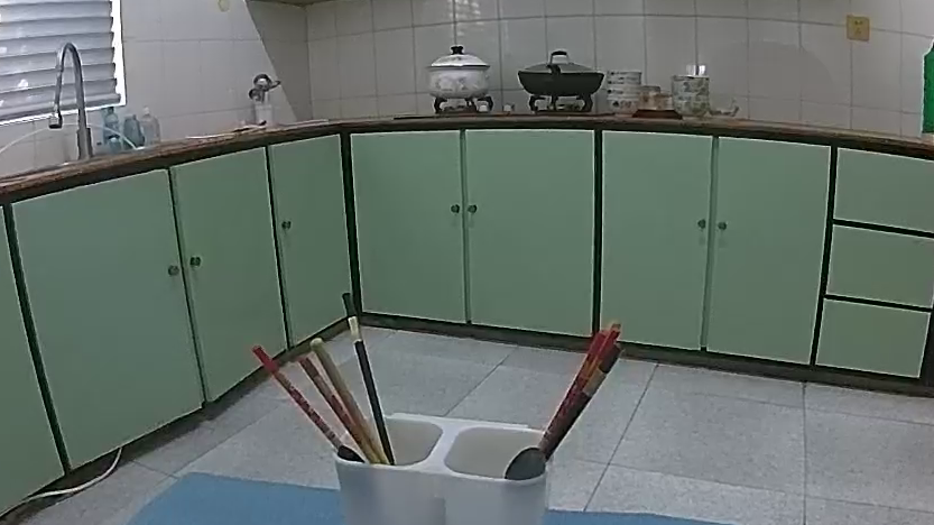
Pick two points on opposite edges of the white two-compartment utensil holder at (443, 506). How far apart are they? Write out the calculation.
True size: about 14.2 cm
Edges: (342, 502), (543, 520)
Size in pixels = sqrt((543 - 342)^2 + (520 - 502)^2) = 202 px
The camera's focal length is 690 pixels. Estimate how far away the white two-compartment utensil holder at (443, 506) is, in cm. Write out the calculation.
Distance = focal length * true size / size in pixels = 690 * 14.2 / 202 = 48.5 cm
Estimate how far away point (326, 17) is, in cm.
280.2
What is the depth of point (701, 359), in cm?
210.0
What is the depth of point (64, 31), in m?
1.807
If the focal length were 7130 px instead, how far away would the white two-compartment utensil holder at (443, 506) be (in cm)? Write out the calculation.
Distance = focal length * true size / size in pixels = 7130 * 14.2 / 202 = 501.2 cm
